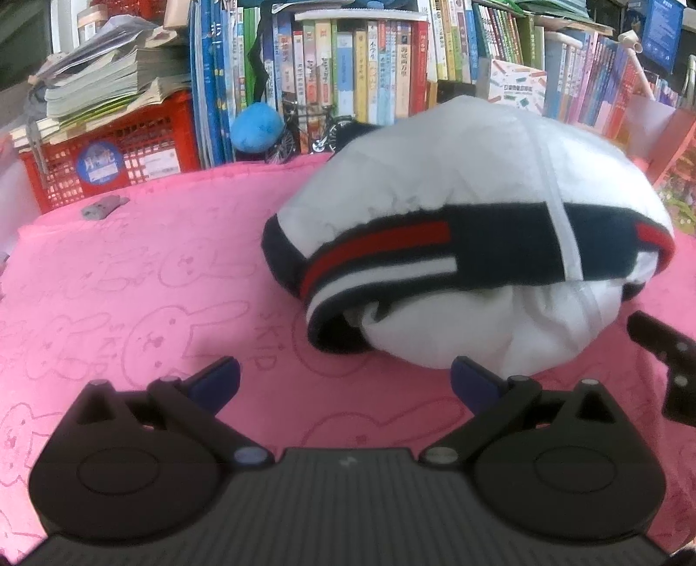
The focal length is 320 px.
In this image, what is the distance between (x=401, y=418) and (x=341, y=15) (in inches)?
19.32

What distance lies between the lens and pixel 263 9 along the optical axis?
32.3cm

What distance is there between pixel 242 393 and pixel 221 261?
0.443ft

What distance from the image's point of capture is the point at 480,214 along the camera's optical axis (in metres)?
0.160

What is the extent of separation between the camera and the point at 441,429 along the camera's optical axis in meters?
0.160

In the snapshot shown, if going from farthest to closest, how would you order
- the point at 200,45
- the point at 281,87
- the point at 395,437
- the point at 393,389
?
the point at 281,87 > the point at 200,45 > the point at 393,389 > the point at 395,437

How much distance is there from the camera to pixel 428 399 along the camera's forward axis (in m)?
0.175

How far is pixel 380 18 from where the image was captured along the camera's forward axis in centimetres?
35.7

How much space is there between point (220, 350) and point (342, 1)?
48.3 cm

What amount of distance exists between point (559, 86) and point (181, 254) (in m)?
0.650

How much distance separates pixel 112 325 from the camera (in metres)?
0.212

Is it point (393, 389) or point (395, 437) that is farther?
point (393, 389)

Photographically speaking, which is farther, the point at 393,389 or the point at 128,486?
the point at 393,389

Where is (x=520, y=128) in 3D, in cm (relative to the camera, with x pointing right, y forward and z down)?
(11.2, 17.1, -9.8)

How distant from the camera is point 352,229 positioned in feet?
0.553

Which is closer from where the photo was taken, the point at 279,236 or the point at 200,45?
the point at 279,236

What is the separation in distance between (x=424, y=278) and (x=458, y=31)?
19.77 inches

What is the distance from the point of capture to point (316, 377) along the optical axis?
0.188m

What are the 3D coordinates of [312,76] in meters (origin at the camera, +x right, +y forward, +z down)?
(-0.051, 0.417, -0.306)

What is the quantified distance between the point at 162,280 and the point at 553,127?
335 mm

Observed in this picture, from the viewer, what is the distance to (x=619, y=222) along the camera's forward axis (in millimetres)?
153

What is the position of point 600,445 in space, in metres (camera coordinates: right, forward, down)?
(0.056, 0.048, 0.037)

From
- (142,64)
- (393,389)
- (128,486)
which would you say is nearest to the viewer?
(128,486)
